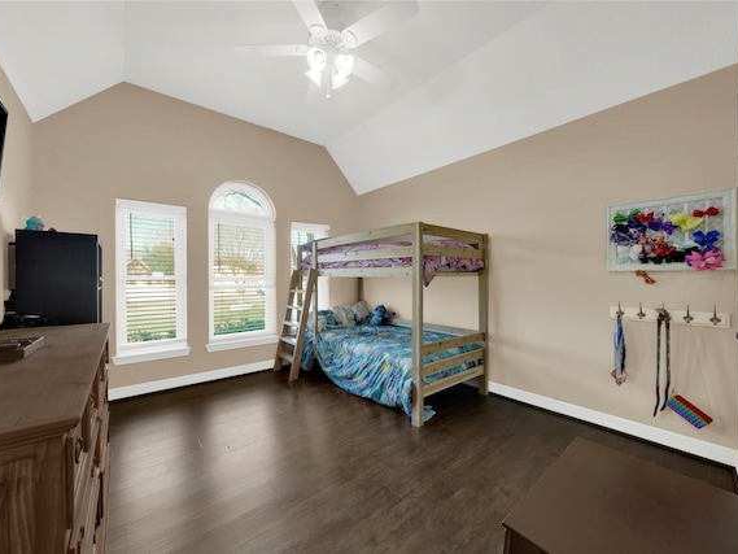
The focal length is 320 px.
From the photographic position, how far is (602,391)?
2669 millimetres

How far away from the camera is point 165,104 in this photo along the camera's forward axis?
3282 mm

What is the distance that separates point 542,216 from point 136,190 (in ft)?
13.1

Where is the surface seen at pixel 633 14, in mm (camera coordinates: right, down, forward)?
(1745, -1735, 2148)

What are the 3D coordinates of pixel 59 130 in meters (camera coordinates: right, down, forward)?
(-2.77, -1.31, 2.72)

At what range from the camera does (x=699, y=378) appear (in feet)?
7.44

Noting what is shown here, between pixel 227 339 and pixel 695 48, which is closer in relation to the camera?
pixel 695 48

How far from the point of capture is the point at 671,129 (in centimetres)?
238

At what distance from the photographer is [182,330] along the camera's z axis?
3.45 m

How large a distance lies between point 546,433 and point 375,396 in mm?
1441

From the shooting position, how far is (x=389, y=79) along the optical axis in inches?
93.8

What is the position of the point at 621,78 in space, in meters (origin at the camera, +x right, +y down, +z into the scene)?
(1.92, -1.52, 2.48)

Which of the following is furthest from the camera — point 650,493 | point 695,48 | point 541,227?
point 541,227

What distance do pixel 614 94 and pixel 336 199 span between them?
3.33m

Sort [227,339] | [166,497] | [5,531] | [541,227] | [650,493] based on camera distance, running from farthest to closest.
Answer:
[227,339], [541,227], [166,497], [650,493], [5,531]

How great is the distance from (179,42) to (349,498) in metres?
3.54

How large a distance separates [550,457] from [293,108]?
400cm

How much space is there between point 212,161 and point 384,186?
7.61 ft

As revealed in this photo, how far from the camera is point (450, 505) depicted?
177cm

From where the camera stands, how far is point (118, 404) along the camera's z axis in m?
2.96

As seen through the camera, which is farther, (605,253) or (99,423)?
(605,253)

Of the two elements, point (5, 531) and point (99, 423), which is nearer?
point (5, 531)

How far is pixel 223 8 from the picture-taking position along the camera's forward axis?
216 cm
